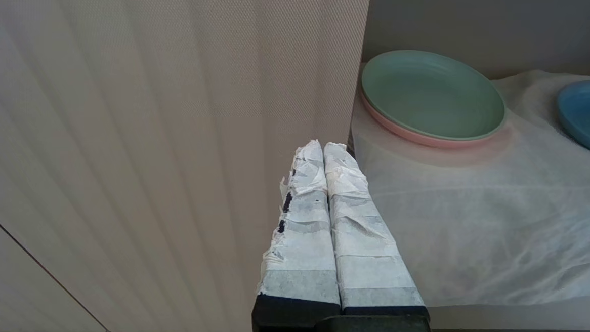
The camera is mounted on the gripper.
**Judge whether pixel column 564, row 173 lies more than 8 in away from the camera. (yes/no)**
yes

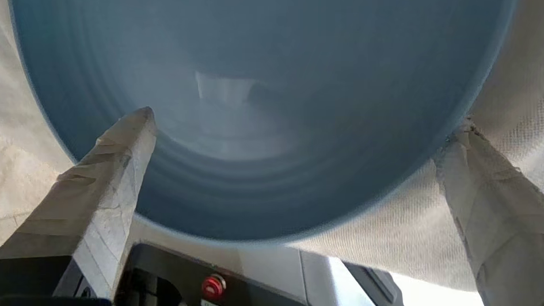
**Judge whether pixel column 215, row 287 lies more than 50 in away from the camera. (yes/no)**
no

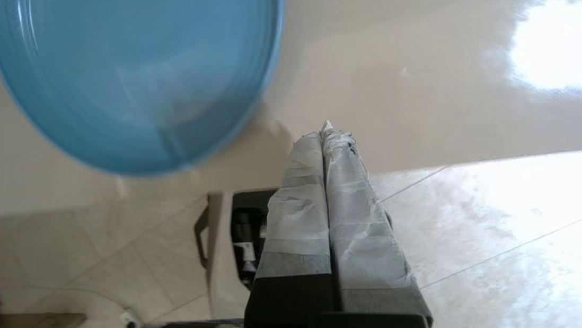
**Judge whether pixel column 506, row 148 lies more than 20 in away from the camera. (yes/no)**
no

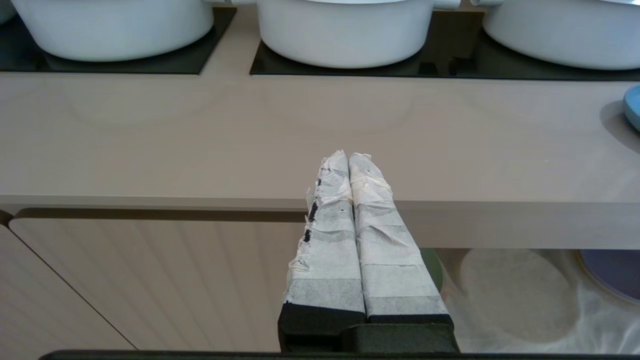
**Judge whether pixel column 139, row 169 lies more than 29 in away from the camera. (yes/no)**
no

